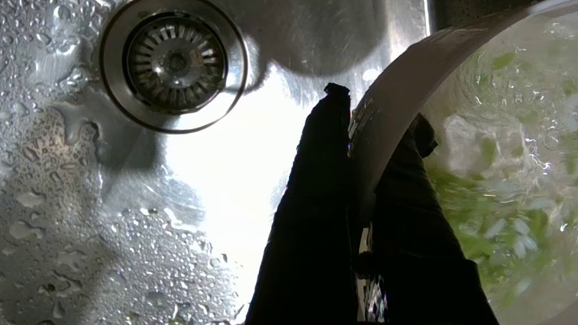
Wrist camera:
drain strainer pixel: (173, 62)
the spot at (14, 295) depth estimate: 398 mm
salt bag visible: NO
